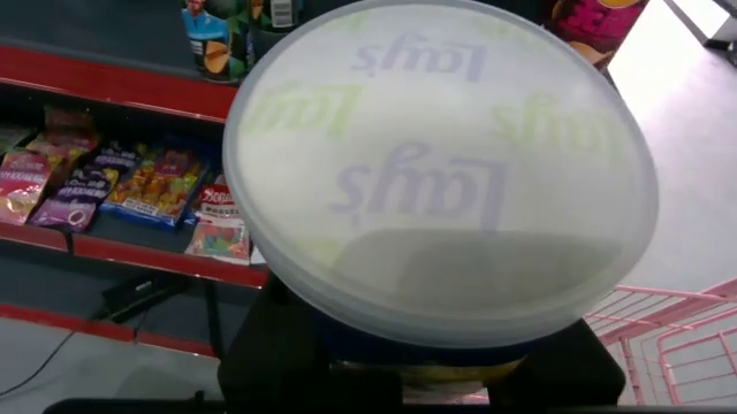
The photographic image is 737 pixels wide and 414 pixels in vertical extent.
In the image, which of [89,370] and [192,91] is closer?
[192,91]

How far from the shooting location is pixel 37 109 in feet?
2.970

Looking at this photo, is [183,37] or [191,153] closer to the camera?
[183,37]

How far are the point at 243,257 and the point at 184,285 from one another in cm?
46.2

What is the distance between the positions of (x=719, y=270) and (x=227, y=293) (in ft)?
5.946

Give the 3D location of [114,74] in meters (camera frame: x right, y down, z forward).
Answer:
(-0.280, -0.151, 0.423)

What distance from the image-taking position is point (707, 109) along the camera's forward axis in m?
2.084

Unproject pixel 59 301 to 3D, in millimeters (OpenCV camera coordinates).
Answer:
(-840, 253, 1046)

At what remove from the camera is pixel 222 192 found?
0.790 metres

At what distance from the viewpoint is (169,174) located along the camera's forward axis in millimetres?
814

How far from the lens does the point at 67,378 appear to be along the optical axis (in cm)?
99.8

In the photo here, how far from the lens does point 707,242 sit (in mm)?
1580

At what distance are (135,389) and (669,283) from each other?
1.806m

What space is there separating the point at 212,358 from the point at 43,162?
24.36 inches

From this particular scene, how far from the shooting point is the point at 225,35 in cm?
37.4

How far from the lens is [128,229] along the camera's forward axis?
759 mm

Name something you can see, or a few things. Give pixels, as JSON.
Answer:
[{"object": "held can", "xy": [437, 171]}]

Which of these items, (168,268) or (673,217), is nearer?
(168,268)
